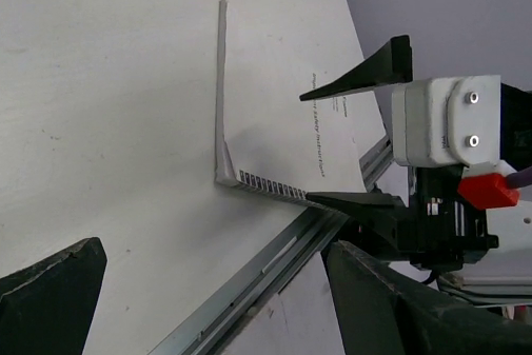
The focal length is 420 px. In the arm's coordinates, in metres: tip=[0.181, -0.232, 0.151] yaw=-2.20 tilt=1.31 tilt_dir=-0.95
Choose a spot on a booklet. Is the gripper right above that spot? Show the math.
Booklet: at (284, 103)
Going straight down, the gripper lands at: (39, 272)
Gap right in the picture ~ 0.232 m
Gap up in the picture ~ 0.197 m
Picture right, in the arm's axes = (cos(yaw), sin(yaw)) = (cos(-2.20), sin(-2.20)) = (-0.589, -0.808)
Picture up, in the arm's axes = (-sin(yaw), cos(yaw)) = (0.808, -0.589)
Move = gap right * picture right + gap up * picture up = 0.232 * (-0.589, -0.808) + 0.197 * (0.808, -0.589) = (0.023, -0.303) m
Goal = tip + move = (0.181, -0.232) + (0.023, -0.303) = (0.204, -0.535) m
Distance to move = sqrt(0.023**2 + (-0.303)**2) = 0.304 m
Lined up (within 0.02 m)? 0.304 >= 0.02, so no
